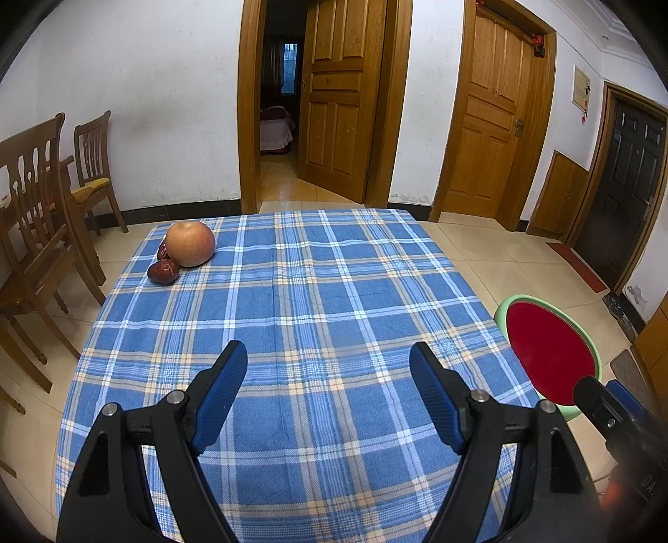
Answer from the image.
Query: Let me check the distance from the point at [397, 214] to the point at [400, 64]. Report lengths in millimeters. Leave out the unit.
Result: 1281
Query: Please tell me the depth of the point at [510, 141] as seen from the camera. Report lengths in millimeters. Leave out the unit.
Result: 1588
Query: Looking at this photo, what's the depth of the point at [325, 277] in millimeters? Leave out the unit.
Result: 347
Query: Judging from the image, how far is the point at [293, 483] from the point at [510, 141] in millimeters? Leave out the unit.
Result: 2519
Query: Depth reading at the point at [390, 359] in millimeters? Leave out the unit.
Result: 254
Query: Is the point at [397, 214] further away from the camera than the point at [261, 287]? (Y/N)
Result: Y
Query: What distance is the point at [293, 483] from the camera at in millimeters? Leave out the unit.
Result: 151
